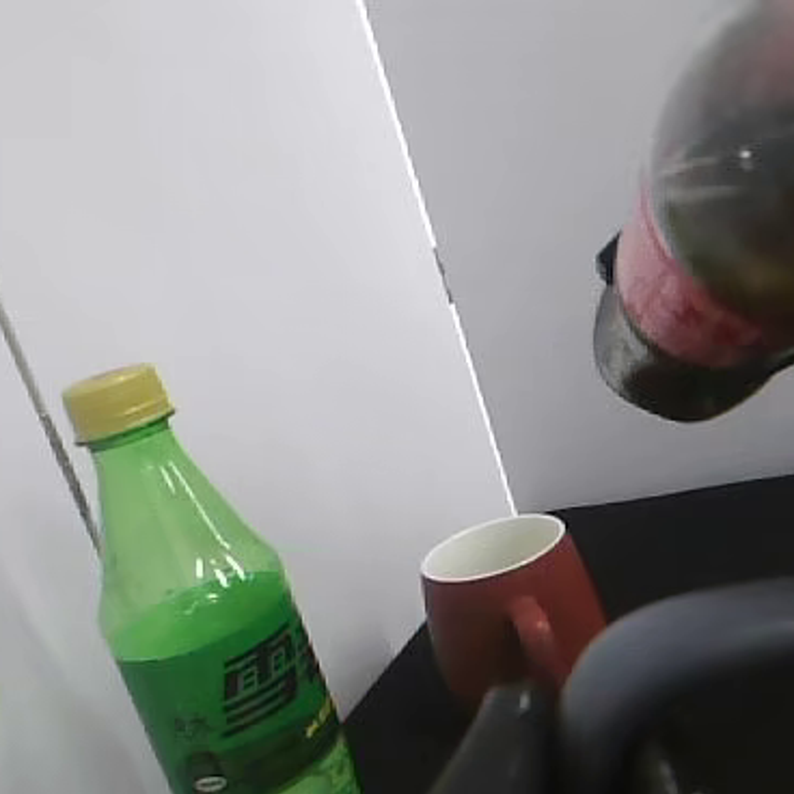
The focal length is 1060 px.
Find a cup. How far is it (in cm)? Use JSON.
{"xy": [514, 609], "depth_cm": 47.8}
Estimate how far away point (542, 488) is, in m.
0.77
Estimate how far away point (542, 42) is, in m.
0.67
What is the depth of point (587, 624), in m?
0.50
